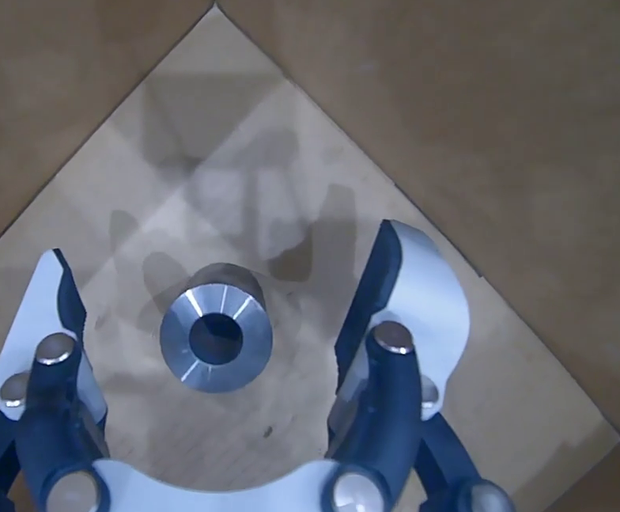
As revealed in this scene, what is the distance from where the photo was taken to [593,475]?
21.3 cm

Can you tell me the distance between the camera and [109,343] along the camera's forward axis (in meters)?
0.171

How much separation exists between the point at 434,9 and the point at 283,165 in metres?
0.102

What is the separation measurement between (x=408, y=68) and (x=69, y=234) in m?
0.156

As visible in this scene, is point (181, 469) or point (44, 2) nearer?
point (44, 2)

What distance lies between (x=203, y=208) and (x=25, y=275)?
9.1 cm

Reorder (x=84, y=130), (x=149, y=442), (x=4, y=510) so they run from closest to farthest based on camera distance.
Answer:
(x=4, y=510) < (x=84, y=130) < (x=149, y=442)

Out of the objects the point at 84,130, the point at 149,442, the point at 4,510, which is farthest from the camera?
the point at 149,442

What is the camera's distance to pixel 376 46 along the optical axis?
102mm

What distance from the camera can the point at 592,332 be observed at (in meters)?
0.150

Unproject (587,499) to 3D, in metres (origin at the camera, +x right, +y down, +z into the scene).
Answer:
(0.131, 0.116, 0.206)

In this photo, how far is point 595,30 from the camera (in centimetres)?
6.0

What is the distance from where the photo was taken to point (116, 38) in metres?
0.117

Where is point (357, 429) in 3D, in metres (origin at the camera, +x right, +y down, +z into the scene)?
(0.008, 0.031, 0.073)

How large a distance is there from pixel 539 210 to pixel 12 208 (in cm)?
19.5

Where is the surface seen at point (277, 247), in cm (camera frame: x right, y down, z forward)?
(-1.6, -0.2, 17.7)

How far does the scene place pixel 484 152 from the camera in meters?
0.110

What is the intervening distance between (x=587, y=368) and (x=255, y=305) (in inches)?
5.78

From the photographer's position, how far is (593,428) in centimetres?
21.2

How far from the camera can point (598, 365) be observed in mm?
169

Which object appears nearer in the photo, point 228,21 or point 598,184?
point 598,184

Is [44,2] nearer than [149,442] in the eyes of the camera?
Yes

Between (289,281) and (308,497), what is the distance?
0.396ft
